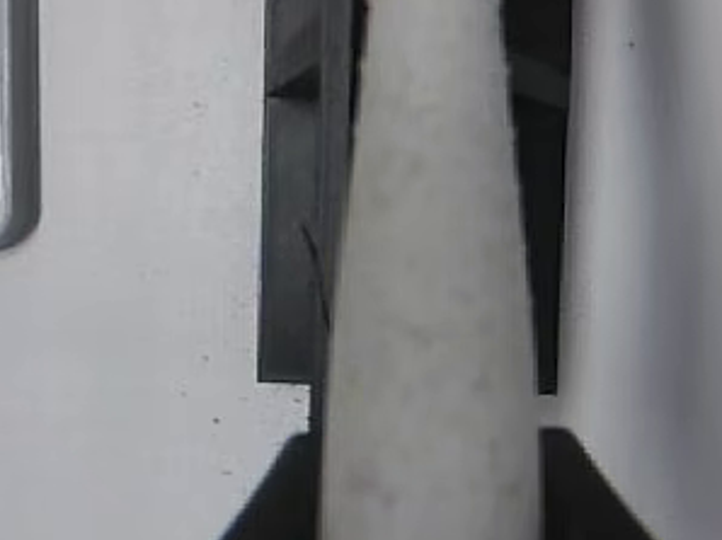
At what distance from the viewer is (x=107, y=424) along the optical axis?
32.7 cm

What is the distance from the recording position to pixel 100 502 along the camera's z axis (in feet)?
1.079

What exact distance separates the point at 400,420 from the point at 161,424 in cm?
24.3

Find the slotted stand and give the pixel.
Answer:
(301, 102)

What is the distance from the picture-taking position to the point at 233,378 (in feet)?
1.058

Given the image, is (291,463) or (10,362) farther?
(10,362)

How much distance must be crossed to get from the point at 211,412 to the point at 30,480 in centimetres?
5.3

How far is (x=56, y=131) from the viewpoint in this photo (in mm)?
321

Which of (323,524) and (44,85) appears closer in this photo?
(323,524)

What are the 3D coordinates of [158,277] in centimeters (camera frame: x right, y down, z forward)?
(-5.4, 0.2, 32.2)

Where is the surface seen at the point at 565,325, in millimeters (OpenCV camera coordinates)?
(55, 15, 313)

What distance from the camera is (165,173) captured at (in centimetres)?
31.9

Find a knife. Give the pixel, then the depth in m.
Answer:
[430,223], 0.099 m

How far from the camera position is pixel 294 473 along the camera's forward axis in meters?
0.106

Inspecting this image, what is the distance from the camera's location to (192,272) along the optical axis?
32.1 centimetres

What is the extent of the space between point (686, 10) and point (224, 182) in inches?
5.07

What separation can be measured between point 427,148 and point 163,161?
22.5 centimetres

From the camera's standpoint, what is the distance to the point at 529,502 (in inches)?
3.75
